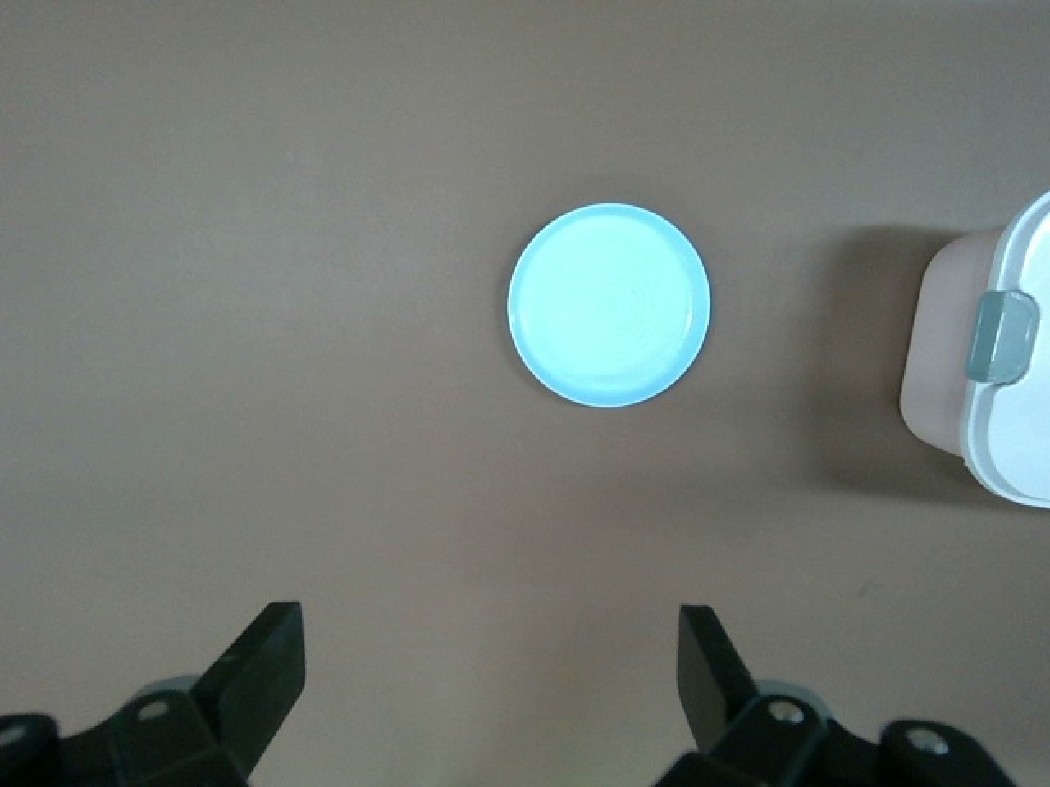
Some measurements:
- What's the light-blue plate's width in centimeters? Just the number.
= 18.5
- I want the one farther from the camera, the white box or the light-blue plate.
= light-blue plate
